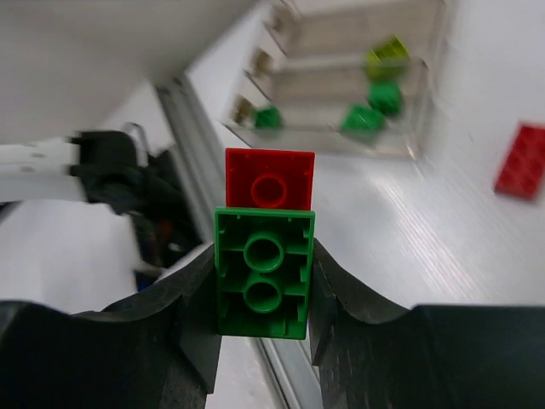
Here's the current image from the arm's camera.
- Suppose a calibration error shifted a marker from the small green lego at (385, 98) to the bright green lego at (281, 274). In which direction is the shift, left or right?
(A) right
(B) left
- (B)
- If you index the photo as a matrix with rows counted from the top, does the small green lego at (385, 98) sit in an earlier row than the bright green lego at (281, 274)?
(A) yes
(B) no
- (A)
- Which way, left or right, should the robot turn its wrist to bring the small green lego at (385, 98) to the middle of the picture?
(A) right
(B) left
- (A)
